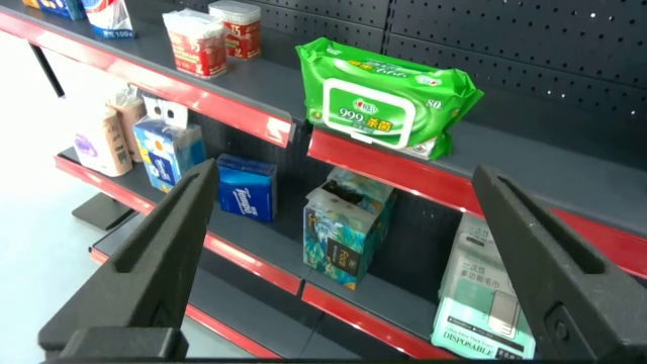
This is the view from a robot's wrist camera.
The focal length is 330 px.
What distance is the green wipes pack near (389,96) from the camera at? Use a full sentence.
Relative to the camera, the green wipes pack near (389,96) sits at a depth of 37.0 cm.
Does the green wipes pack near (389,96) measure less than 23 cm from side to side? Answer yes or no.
yes
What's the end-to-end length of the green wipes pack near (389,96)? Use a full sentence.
End to end, the green wipes pack near (389,96) spans about 19.4 cm.
